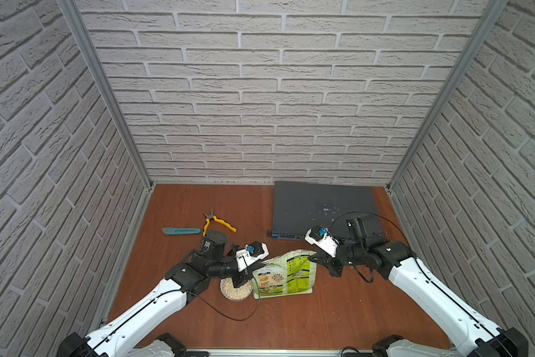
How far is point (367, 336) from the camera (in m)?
0.821
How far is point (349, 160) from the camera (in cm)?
116.1
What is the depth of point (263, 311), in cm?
85.7
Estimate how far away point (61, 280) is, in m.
0.720
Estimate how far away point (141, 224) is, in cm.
109.9
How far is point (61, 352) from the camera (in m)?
0.409
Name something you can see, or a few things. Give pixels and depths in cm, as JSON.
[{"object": "teal handled tool", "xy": [167, 231], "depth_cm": 104.7}]
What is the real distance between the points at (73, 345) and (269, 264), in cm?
47.7
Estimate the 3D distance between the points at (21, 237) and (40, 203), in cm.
9.2
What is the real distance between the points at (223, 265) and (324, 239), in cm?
27.0
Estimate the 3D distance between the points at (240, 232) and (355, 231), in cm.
52.6
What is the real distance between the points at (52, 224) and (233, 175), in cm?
72.7
